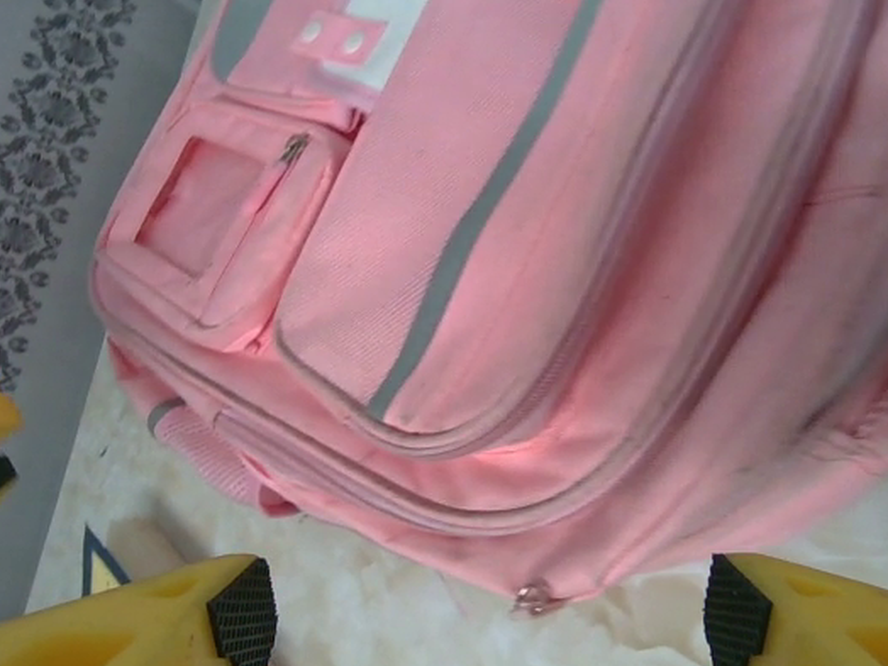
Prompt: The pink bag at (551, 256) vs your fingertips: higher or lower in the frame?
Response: higher

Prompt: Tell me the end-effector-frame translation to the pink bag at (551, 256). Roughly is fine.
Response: 19 mm right, 9 mm up, 115 mm forward

